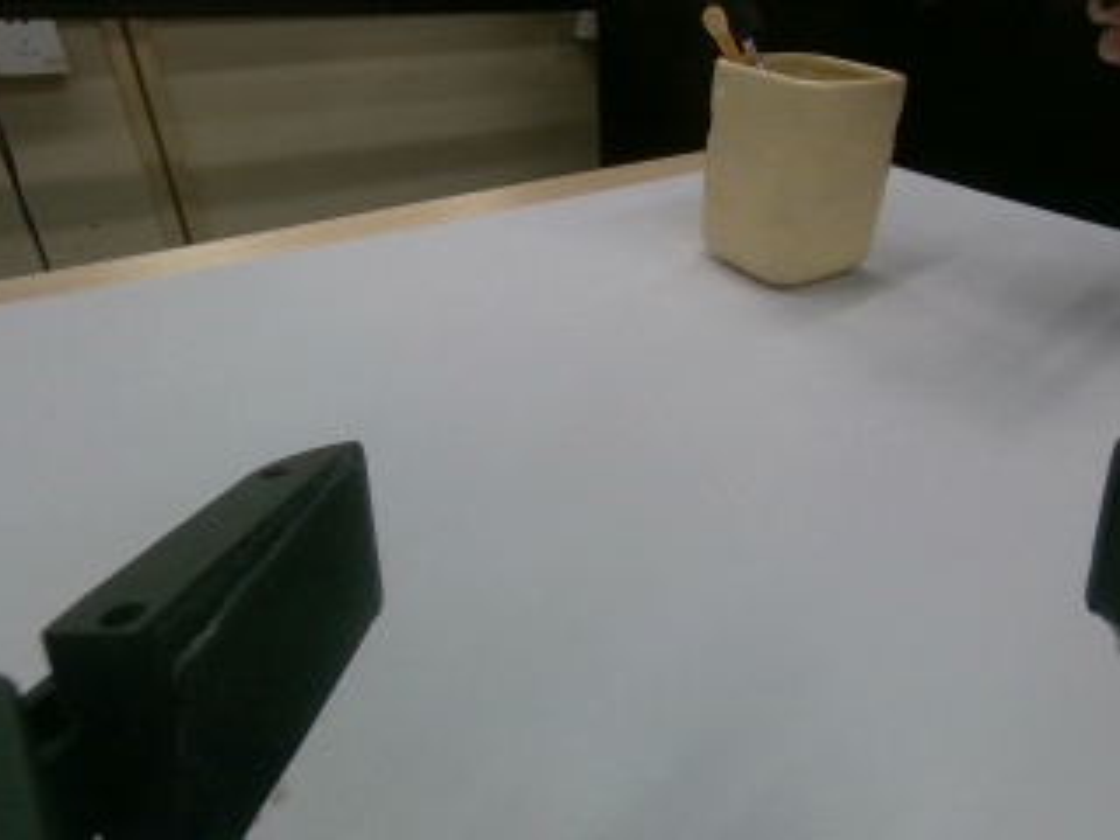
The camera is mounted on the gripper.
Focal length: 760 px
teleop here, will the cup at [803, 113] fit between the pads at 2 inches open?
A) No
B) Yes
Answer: A) No
